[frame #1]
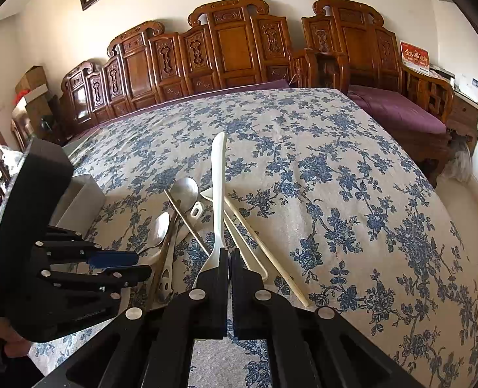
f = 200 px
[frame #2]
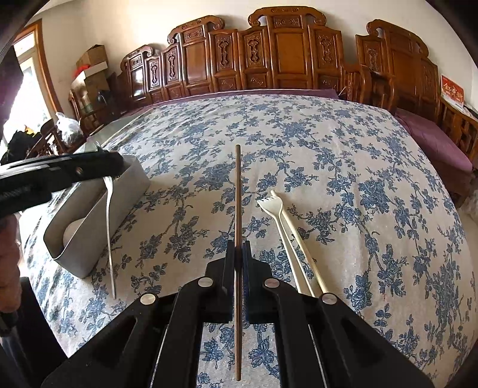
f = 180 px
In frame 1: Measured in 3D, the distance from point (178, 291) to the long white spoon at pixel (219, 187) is 0.108 metres.
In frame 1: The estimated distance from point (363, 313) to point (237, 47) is 1.362 metres.
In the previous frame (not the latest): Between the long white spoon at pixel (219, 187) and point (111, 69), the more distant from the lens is point (111, 69).
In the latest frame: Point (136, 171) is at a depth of 0.248 metres.
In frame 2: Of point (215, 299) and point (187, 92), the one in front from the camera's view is point (215, 299).
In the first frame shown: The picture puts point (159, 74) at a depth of 1.148 metres.
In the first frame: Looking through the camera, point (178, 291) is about 0.168 metres away.
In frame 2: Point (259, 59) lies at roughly 0.953 metres from the camera.
